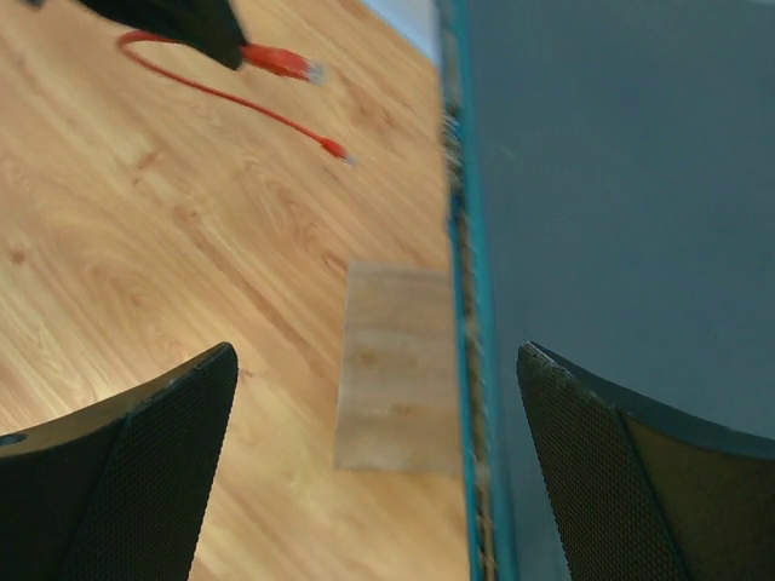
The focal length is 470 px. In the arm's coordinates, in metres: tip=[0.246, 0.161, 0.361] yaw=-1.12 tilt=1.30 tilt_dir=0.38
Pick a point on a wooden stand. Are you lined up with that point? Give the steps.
Wooden stand: at (396, 410)
Where the gripper would land if it went straight down: (300, 454)
Error right in the image ~ 0.093 m
Error up in the image ~ 0.044 m
Image right, in the arm's axes = (cos(yaw), sin(yaw)) = (cos(-1.12), sin(-1.12)) = (0.436, -0.900)
Image up, in the arm's axes = (-sin(yaw), cos(yaw)) = (0.900, 0.436)
Move = error right * image right + error up * image up = 0.093 * (0.436, -0.900) + 0.044 * (0.900, 0.436) = (0.080, -0.065) m
New position = tip + move = (0.246, 0.161) + (0.080, -0.065) = (0.326, 0.096) m
Distance to move = sqrt(0.080**2 + (-0.065)**2) = 0.103 m
Lined up (within 0.02 m)? 0.103 >= 0.02, so no
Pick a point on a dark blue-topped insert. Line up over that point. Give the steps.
Dark blue-topped insert: at (625, 114)
Where the gripper would land if it went straight down: (300, 454)
Error right in the image ~ 0.154 m
Error up in the image ~ 0.163 m
Image right, in the arm's axes = (cos(yaw), sin(yaw)) = (cos(-1.12), sin(-1.12)) = (0.436, -0.900)
Image up, in the arm's axes = (-sin(yaw), cos(yaw)) = (0.900, 0.436)
Move = error right * image right + error up * image up = 0.154 * (0.436, -0.900) + 0.163 * (0.900, 0.436) = (0.214, -0.068) m
New position = tip + move = (0.246, 0.161) + (0.214, -0.068) = (0.460, 0.093) m
Distance to move = sqrt(0.214**2 + (-0.068)**2) = 0.225 m
Lined up before the move (within 0.02 m)? 0.225 >= 0.02, so no
